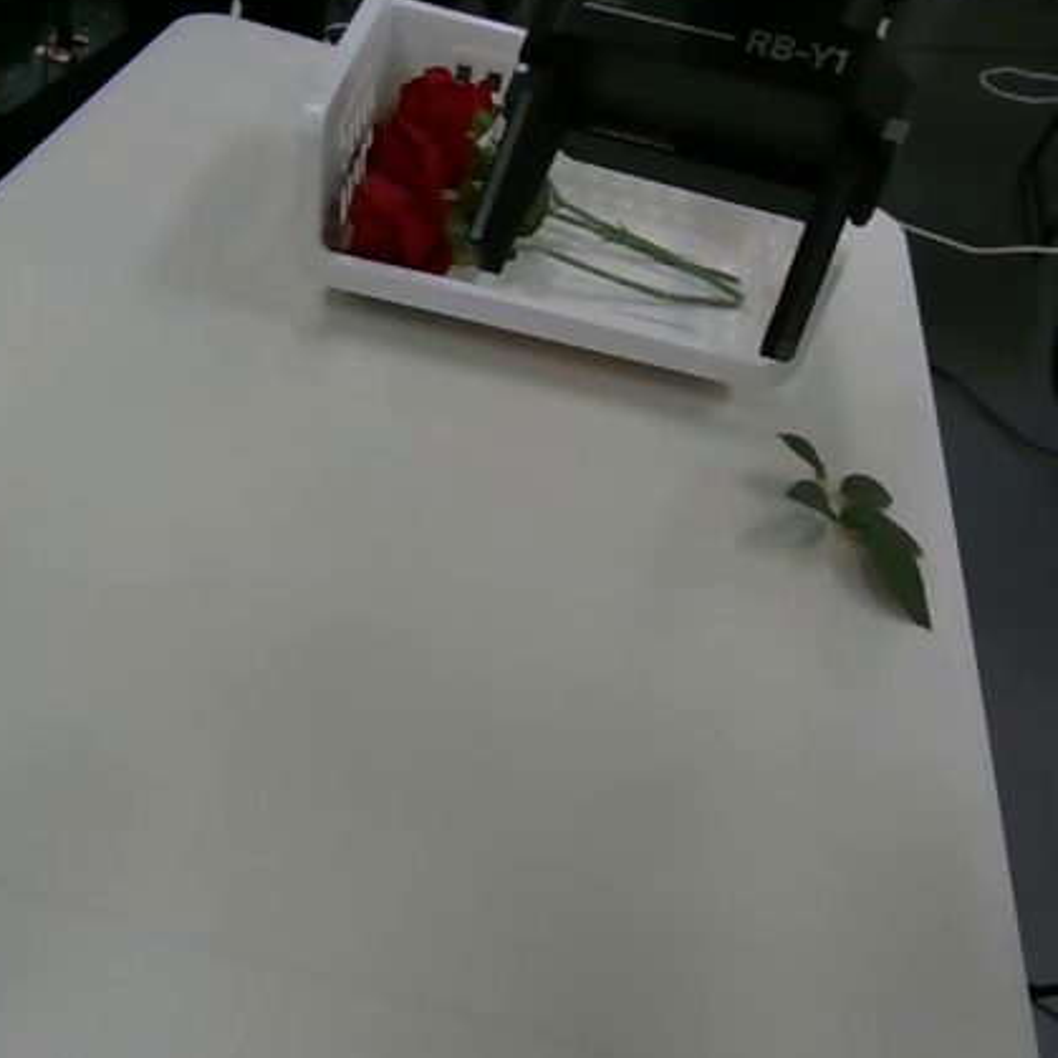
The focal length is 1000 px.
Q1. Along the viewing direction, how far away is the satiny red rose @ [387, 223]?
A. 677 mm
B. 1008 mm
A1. A. 677 mm

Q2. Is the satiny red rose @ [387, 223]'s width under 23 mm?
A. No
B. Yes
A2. A. No

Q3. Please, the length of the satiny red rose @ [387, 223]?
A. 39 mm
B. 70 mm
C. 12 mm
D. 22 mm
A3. B. 70 mm

